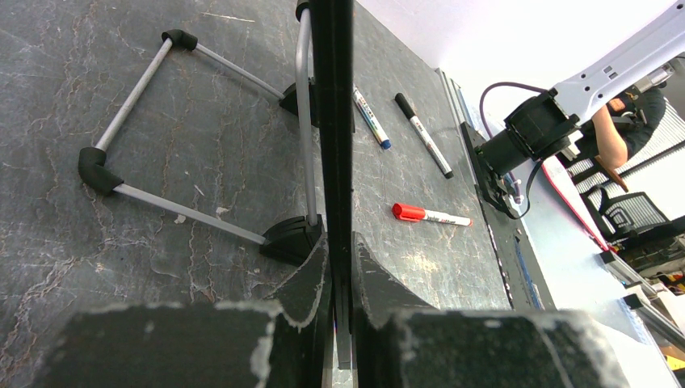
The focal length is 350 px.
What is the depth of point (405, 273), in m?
0.294
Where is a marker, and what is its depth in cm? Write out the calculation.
Position in the image: (401, 100)
Edges: (396, 93), (451, 177)
Size in pixels = sqrt((451 - 396)**2 + (177 - 93)**2) = 100 px
Physical size ~ 14.1 cm
Depth = focal length * physical size / size in pixels = 350 * 14.1 / 100 = 49.4 cm
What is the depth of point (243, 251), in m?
0.205
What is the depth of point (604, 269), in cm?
78.7
